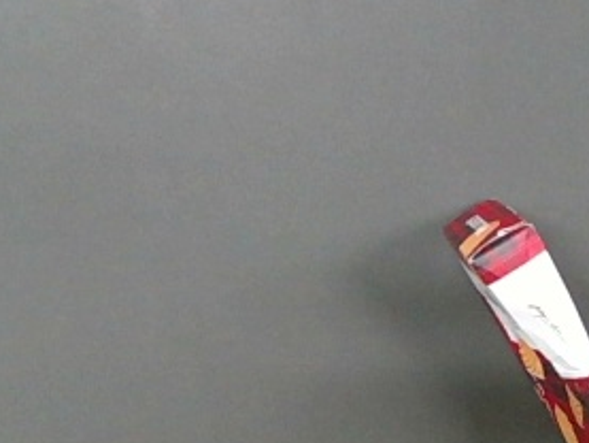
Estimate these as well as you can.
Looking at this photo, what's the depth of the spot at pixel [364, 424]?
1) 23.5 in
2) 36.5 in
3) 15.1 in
1)
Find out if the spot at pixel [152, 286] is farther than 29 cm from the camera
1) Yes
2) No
1)
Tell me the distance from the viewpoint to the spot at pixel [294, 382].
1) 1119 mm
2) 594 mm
2)
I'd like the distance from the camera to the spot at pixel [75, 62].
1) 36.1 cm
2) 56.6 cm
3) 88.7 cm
2)
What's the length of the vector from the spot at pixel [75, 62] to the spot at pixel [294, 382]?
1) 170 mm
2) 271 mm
2)
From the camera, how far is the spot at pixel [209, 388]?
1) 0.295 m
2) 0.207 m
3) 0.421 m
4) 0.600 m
4)
